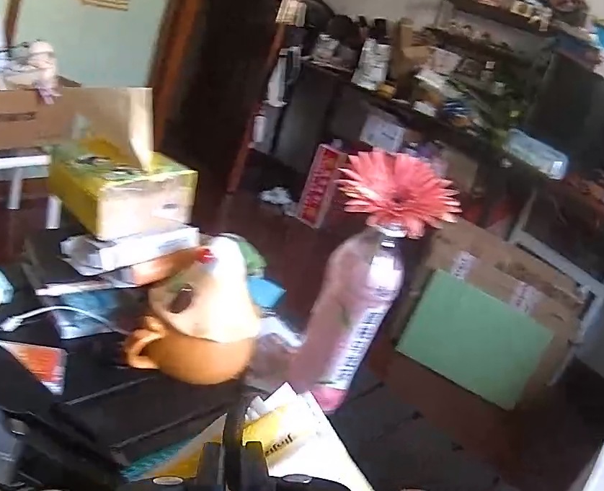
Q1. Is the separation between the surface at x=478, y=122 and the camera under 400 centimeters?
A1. Yes

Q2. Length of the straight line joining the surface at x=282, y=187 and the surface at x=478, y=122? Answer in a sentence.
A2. A straight line from the surface at x=282, y=187 to the surface at x=478, y=122 would be 108 centimeters long.

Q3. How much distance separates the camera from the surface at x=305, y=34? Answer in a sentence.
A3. The range from the camera to the surface at x=305, y=34 is 239 centimeters.

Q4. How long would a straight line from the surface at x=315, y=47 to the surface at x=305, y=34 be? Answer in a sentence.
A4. The 3D distance between the surface at x=315, y=47 and the surface at x=305, y=34 comes to 7 centimeters.

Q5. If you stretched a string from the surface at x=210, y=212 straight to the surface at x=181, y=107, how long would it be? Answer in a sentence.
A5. The distance separating the surface at x=210, y=212 and the surface at x=181, y=107 is roughly 79 centimeters.

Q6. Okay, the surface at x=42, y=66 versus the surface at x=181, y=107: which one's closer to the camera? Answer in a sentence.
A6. In the comparison between the surface at x=42, y=66 and the surface at x=181, y=107, the closer to the camera is the surface at x=42, y=66.

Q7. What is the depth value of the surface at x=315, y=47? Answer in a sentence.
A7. Measured from the camera, the surface at x=315, y=47 is 240 centimeters away.

